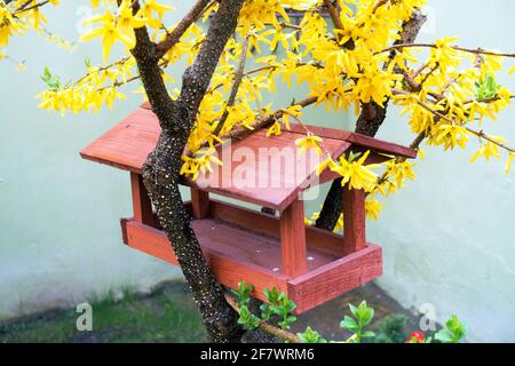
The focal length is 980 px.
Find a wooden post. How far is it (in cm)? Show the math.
Pixel: (293, 239)
Opposite edges: (293, 201), (294, 277)
Span in pixels = sqrt((294 - 293)**2 + (277 - 201)**2) = 76 px
Physical span ~ 9.0 cm
Distance = focal length * physical span / span in pixels = 980 * 9.0 / 76 = 116.1 cm
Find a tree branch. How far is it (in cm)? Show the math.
Pixel: (367, 127)
Opposite edges: (322, 228), (418, 10)
Span in pixels = sqrt((418 - 322)**2 + (228 - 10)**2) = 238 px
Physical span ~ 32.7 cm
Distance = focal length * physical span / span in pixels = 980 * 32.7 / 238 = 134.6 cm
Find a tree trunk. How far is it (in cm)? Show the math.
Pixel: (187, 238)
Opposite edges: (159, 137), (223, 341)
Span in pixels = sqrt((223 - 159)**2 + (341 - 137)**2) = 214 px
Physical span ~ 25.9 cm
Distance = focal length * physical span / span in pixels = 980 * 25.9 / 214 = 118.6 cm
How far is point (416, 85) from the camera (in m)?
1.247
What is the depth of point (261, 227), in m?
1.379
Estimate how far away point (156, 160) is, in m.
1.152
